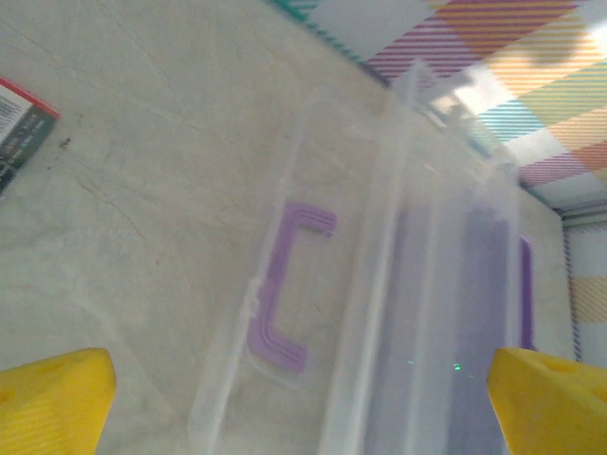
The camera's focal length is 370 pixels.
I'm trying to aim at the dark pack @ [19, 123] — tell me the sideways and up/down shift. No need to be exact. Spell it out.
fourteen centimetres left; four centimetres up
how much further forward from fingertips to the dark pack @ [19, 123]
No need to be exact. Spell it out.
twelve centimetres
